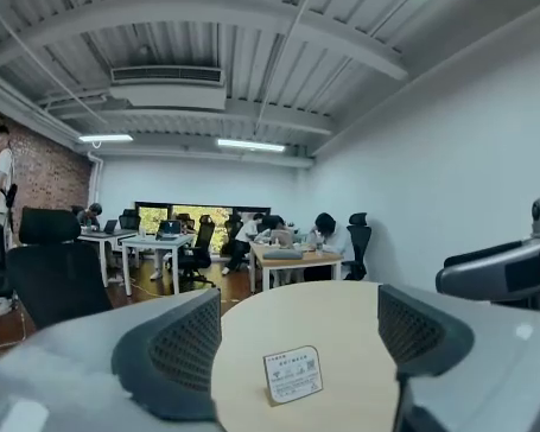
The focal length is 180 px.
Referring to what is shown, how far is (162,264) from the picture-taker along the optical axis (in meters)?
2.85

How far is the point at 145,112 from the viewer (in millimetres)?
2198

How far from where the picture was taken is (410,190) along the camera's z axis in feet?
4.87

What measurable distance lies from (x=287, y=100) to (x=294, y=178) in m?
2.28

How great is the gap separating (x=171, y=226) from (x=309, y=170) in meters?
3.02

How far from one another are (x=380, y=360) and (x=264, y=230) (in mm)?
2469

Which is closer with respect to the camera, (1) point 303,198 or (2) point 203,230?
(2) point 203,230

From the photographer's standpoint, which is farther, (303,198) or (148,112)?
(303,198)

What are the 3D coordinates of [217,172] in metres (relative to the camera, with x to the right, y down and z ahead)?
(-1.252, -1.007, 4.166)

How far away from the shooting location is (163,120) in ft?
9.98

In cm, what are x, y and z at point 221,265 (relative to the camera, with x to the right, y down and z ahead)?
(-104.9, 105.5, 382.8)

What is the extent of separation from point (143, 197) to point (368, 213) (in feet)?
15.16

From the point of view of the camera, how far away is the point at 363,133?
213.3cm

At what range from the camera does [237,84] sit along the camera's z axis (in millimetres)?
2097

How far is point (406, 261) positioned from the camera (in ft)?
5.08

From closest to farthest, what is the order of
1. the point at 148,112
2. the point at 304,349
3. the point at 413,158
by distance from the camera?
the point at 304,349 → the point at 413,158 → the point at 148,112

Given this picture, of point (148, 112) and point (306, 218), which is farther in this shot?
point (306, 218)

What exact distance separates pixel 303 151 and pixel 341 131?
1.70m

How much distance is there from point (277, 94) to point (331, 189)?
182.5 centimetres

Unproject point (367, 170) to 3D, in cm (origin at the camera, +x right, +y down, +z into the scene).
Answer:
(129.1, -60.5, 212.1)

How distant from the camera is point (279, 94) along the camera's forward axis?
2.27 m

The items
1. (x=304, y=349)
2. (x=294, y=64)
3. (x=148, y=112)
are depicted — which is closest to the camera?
(x=304, y=349)

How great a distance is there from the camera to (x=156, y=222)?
4.05 m
